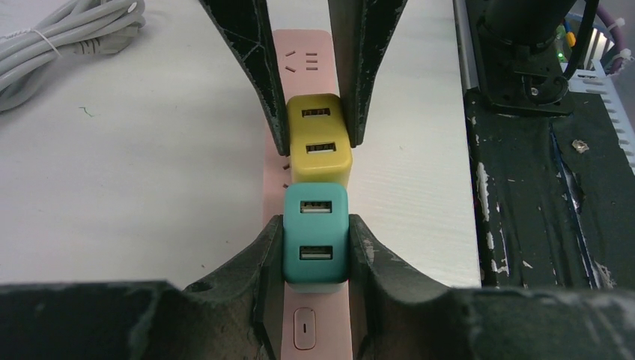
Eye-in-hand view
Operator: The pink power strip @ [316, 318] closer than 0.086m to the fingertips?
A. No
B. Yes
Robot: B
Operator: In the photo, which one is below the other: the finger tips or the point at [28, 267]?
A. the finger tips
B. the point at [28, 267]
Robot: B
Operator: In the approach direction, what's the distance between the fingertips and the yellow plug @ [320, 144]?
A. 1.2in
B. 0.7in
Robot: B
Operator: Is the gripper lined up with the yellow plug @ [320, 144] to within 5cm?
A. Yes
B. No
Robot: A
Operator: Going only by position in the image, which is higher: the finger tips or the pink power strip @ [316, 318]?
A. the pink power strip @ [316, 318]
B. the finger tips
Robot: B
